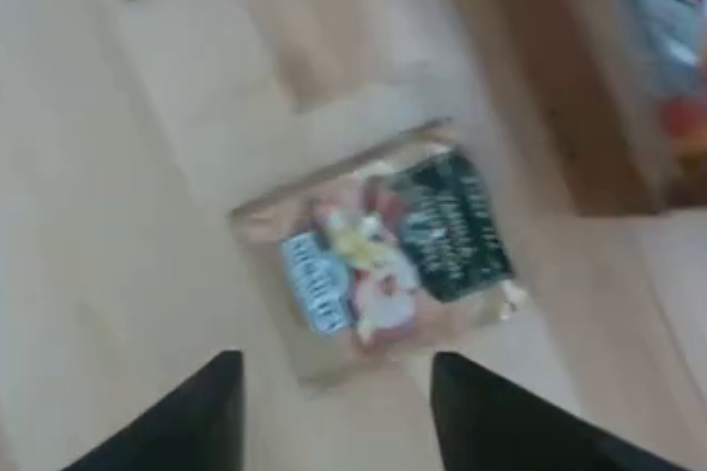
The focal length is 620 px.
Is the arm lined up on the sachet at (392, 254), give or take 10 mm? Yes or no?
no

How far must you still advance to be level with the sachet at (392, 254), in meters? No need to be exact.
Something like 0.09 m.

